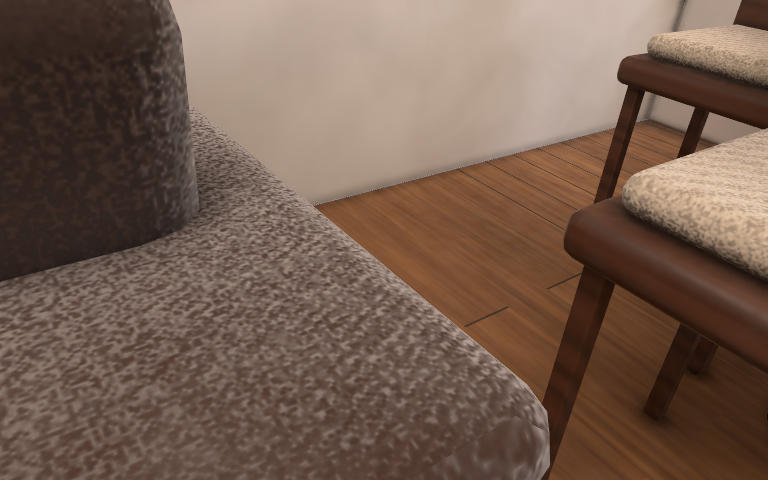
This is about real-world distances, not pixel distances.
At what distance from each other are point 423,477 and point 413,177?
1.546m

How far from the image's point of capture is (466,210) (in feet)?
5.421

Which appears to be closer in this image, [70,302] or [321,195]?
[70,302]

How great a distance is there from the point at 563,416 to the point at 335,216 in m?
0.947

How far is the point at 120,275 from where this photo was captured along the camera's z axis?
0.385 meters

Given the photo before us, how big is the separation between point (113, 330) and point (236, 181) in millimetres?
204

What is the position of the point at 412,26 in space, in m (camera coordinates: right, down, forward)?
(0.075, -0.558, 1.528)

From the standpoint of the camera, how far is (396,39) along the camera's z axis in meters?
1.517

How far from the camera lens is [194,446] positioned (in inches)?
10.87

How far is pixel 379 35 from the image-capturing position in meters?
1.480

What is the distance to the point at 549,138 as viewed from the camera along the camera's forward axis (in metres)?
2.120

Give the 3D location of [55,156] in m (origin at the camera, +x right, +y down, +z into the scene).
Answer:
(-0.200, -0.051, 0.356)

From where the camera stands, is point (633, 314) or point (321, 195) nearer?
point (633, 314)

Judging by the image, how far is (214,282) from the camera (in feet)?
1.268

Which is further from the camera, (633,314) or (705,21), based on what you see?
(705,21)

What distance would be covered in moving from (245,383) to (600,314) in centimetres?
47.0

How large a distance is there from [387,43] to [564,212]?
2.265 ft

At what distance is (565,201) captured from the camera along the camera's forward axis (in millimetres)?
1747

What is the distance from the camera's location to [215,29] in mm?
1230

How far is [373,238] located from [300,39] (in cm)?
50.8

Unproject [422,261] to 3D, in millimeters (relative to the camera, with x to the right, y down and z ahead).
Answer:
(93, 52, 1412)

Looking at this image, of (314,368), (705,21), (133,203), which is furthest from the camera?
(705,21)

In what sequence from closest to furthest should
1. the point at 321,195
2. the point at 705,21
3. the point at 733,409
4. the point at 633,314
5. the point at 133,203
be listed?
the point at 133,203 → the point at 733,409 → the point at 633,314 → the point at 321,195 → the point at 705,21
